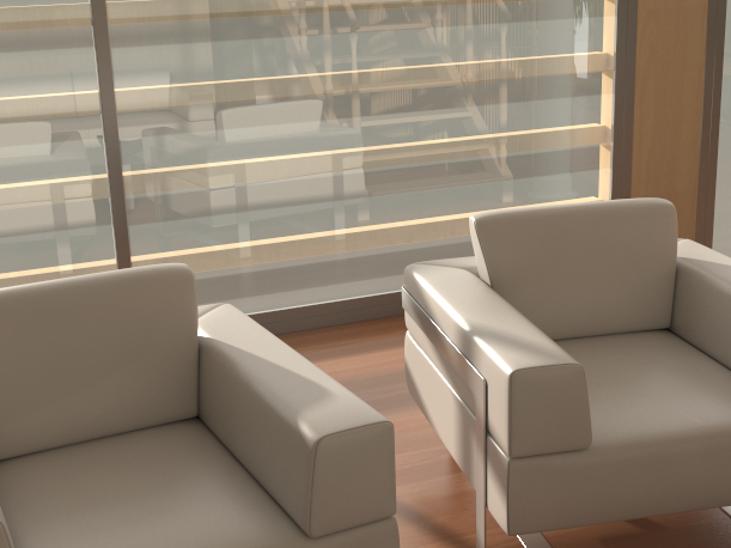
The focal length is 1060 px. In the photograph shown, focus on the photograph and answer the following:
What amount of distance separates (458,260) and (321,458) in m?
1.20

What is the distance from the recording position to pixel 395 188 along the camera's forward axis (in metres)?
4.24

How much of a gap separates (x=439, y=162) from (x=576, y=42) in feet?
2.51

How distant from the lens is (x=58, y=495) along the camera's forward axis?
210 cm

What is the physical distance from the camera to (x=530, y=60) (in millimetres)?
4332

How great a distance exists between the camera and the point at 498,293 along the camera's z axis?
2.83 metres

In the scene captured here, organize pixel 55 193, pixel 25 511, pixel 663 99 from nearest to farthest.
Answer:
pixel 25 511 < pixel 55 193 < pixel 663 99

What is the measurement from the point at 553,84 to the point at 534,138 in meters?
0.23

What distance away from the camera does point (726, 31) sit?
4.68 metres

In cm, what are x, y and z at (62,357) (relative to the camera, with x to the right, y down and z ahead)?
(-66, 18, 231)

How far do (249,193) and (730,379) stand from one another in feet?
6.65

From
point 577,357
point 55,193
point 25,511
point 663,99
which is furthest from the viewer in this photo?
point 663,99

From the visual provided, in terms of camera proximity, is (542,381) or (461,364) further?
(461,364)

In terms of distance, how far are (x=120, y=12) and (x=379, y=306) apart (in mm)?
1541

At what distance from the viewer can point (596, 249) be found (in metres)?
2.88

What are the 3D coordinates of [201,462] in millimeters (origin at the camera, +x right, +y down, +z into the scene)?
(-346, 398, 2232)

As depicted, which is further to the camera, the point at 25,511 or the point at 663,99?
the point at 663,99

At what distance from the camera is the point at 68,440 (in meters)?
2.33

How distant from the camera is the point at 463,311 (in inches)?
101

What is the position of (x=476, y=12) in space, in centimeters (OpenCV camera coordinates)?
(44, -103, 419)

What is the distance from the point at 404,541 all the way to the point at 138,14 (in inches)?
82.1

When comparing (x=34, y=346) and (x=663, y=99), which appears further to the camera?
(x=663, y=99)

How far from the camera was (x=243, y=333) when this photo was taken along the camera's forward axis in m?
2.47
